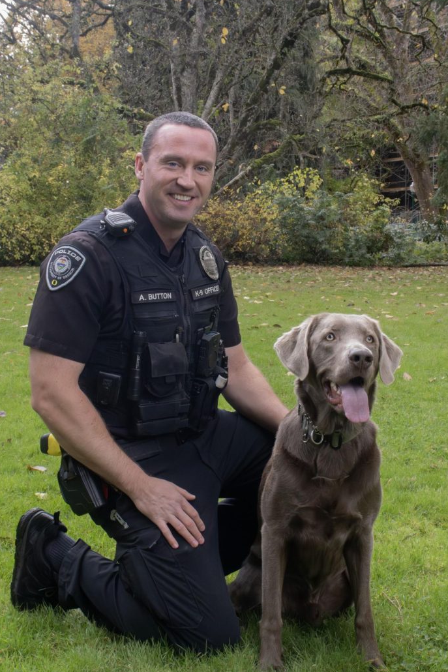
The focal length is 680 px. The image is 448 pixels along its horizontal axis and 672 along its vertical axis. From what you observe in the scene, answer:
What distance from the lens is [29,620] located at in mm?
2895

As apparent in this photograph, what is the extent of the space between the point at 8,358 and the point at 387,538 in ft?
16.6

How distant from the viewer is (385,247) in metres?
18.3

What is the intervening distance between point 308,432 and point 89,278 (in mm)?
1099

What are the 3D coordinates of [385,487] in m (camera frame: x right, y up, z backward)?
(1.04, -0.98, -4.40)

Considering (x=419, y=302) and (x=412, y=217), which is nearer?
(x=419, y=302)

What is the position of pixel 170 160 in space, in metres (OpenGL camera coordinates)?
(-0.25, 0.81, -3.14)

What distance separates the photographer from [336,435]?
267 cm

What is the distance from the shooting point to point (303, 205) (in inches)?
677

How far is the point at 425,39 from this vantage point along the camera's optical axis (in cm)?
2094

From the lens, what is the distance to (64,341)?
276cm

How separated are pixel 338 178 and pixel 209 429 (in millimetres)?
26571

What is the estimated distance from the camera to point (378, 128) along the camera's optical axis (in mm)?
24715

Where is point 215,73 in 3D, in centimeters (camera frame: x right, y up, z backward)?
(-21, 658, -1702)

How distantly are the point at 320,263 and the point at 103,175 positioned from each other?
593 cm

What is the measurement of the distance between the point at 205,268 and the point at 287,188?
15839mm

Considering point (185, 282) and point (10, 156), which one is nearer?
point (185, 282)

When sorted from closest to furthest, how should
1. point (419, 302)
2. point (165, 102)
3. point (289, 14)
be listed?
point (419, 302)
point (289, 14)
point (165, 102)

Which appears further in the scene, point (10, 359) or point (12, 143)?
point (12, 143)

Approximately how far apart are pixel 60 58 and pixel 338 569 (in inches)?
753

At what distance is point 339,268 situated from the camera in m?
17.1

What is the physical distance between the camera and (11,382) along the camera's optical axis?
6.58 metres

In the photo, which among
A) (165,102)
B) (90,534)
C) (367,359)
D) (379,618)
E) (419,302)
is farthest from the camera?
(165,102)
